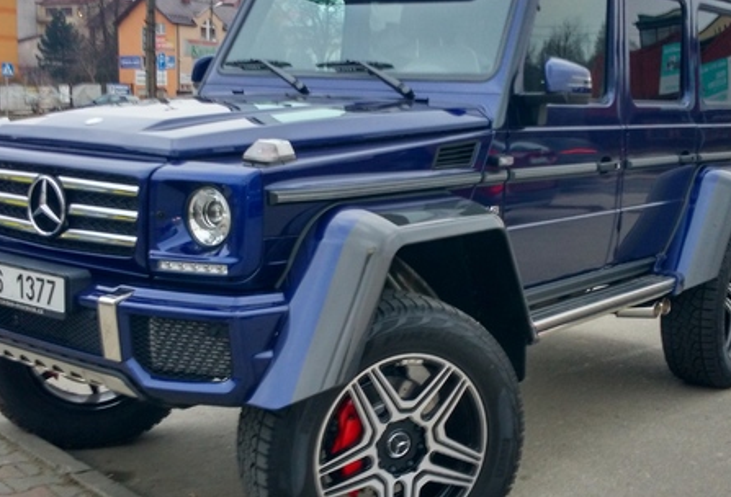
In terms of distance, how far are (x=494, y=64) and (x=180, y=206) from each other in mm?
1568

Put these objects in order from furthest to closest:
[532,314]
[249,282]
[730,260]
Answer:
[730,260]
[532,314]
[249,282]

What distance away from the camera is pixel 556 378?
6.47 meters

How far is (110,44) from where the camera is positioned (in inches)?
3088

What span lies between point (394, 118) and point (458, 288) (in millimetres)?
663

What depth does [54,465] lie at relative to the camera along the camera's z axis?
4602 millimetres

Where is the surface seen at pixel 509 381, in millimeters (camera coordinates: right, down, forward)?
(484, 448, 3831)

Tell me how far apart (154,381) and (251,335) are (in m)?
0.35

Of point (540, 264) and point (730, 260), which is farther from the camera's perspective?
point (730, 260)

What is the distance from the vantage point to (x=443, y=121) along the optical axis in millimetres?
4126

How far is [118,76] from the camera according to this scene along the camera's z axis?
256 feet

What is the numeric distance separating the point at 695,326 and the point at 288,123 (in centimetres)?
310

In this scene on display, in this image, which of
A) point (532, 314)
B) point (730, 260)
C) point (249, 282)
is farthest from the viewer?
point (730, 260)

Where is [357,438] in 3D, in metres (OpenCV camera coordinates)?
(-0.03, 0.60, 3.61)

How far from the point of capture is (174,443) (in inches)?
205

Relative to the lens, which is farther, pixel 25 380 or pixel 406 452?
pixel 25 380

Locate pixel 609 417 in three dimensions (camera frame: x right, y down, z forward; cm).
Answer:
(122, 85, 570)

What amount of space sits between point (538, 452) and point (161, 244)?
7.75 ft

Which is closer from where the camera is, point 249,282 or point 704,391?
point 249,282

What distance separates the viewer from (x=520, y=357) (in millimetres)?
4236

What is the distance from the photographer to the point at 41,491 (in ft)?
14.4

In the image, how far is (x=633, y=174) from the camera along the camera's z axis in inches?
209

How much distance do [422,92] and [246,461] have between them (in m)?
1.74
